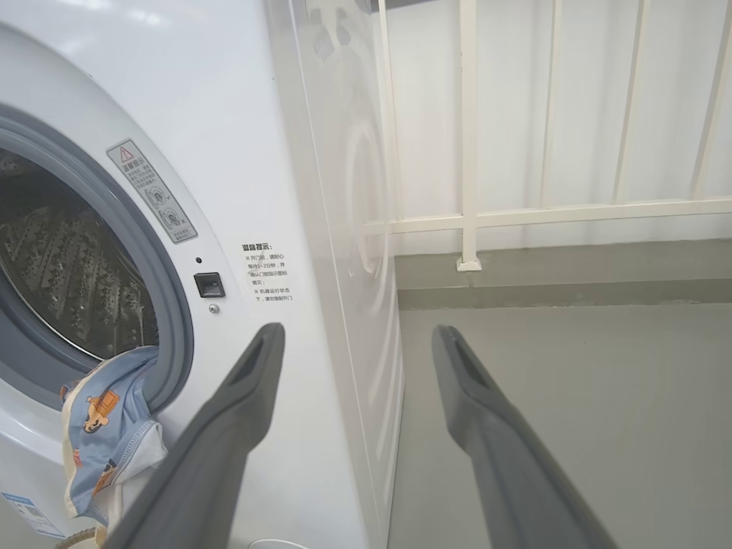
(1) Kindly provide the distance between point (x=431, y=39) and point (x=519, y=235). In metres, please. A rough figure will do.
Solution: 0.63
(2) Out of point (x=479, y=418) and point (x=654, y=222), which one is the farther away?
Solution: point (x=654, y=222)
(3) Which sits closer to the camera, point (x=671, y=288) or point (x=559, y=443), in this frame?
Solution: point (x=559, y=443)
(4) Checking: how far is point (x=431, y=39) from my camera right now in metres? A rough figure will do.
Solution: 1.01
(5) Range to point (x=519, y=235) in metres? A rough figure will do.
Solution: 1.25
